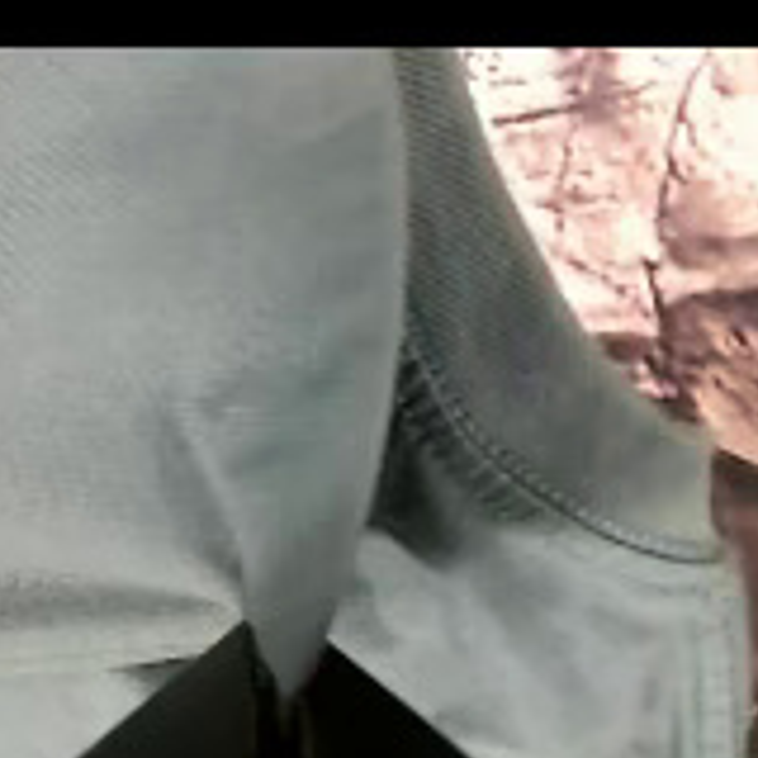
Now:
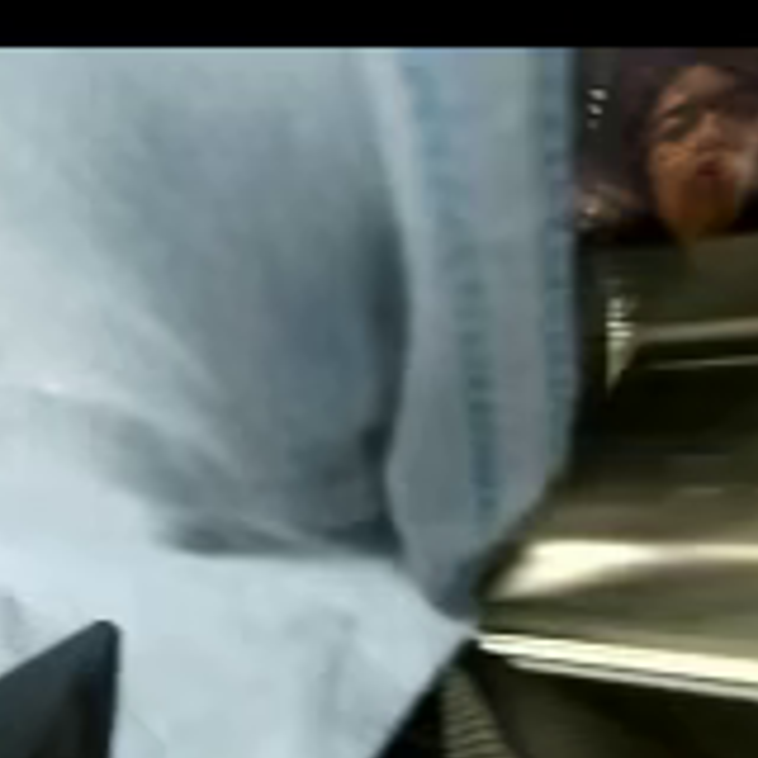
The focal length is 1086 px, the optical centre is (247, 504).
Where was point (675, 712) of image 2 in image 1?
out of view
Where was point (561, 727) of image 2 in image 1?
on the gripper
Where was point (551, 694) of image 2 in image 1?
on the gripper
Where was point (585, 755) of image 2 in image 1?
on the gripper
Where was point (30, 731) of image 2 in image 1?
on the gripper
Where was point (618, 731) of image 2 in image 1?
on the gripper
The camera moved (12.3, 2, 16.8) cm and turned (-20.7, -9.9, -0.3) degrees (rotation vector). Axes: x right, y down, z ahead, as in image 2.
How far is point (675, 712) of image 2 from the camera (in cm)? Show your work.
In image 1: out of view, so can't triangulate
Depth by eye ≈ 17.8 cm
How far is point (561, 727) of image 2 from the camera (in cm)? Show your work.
In image 1: it moves with the camera, so can't triangulate
Depth by eye ≈ 14.8 cm
